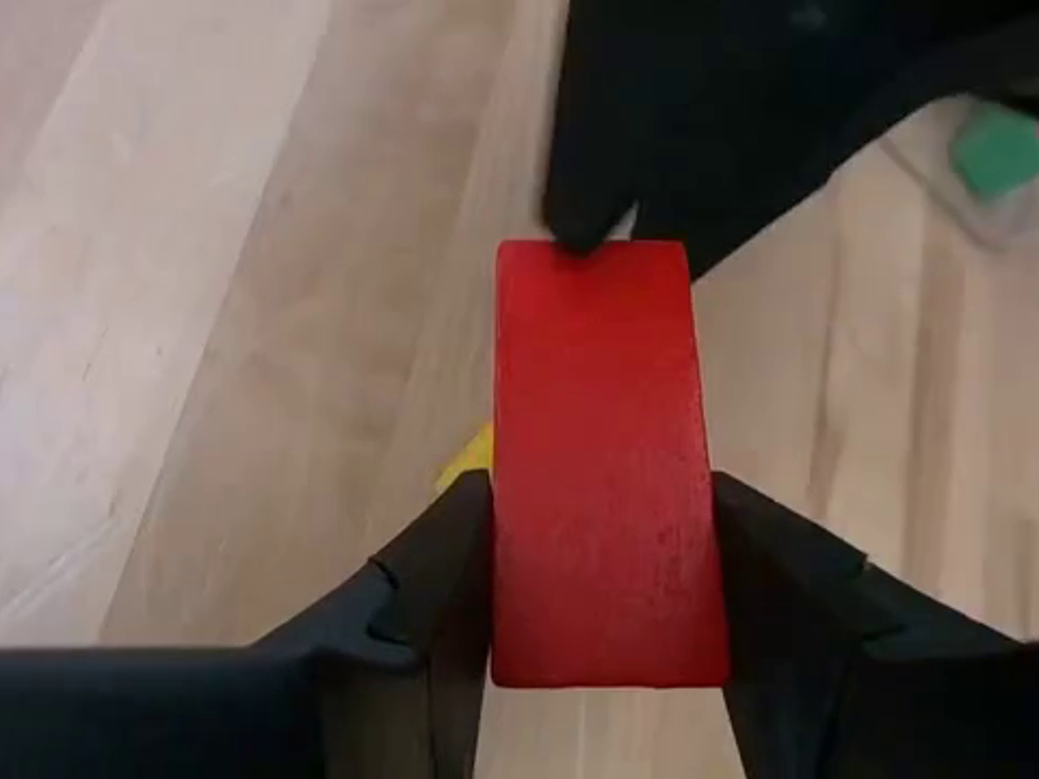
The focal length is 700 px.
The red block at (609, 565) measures 27 millimeters across.
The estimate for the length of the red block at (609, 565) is 61 millimeters.
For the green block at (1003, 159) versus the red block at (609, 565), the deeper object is the green block.
